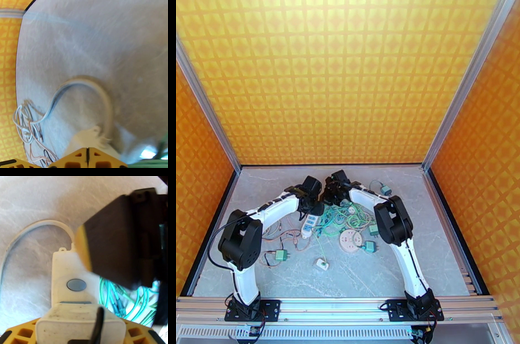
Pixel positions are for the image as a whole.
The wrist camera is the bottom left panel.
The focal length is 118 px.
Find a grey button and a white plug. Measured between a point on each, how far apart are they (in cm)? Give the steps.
Grey button: pixel (76, 284), depth ≈ 11.0 cm
White plug: pixel (77, 319), depth ≈ 5.9 cm
Difference across the image ≈ 1.0 cm
Depth difference = 11.0 - 5.9 = 5.1 cm
Distance = √(difference across the image² + depth difference²) = √(1.0² + 5.1²) = 5.2 cm
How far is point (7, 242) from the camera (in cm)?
15.1
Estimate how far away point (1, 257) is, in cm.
15.1
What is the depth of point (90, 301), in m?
0.106
